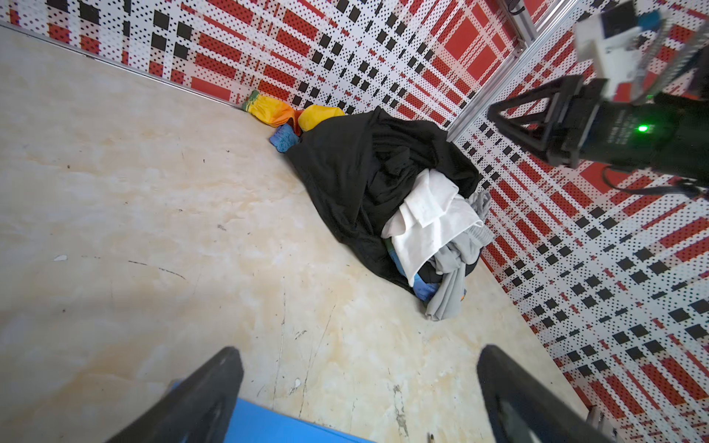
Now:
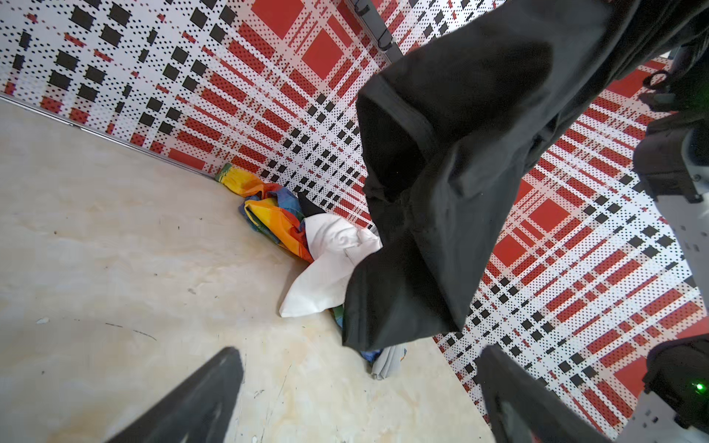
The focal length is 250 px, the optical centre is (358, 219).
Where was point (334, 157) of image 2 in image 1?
[374, 71]
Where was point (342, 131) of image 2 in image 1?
[383, 31]
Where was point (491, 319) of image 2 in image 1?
[573, 257]
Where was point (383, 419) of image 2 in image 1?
[440, 362]
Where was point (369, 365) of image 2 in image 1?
[422, 305]
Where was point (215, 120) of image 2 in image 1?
[230, 34]
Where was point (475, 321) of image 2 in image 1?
[551, 260]
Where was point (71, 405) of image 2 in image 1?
[96, 344]
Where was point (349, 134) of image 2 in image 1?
[392, 34]
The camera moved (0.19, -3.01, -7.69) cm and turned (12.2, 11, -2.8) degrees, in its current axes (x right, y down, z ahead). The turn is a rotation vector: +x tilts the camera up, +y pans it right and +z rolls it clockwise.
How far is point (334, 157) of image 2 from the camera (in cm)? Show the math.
Match in image 1: (374, 71)
Lens distortion: small, but non-square pixels can throw off triangulation
Depth ≈ 73.6 cm
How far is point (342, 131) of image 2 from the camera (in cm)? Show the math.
Match in image 1: (383, 31)
Lens distortion: small, but non-square pixels can throw off triangulation
Depth ≈ 69.0 cm
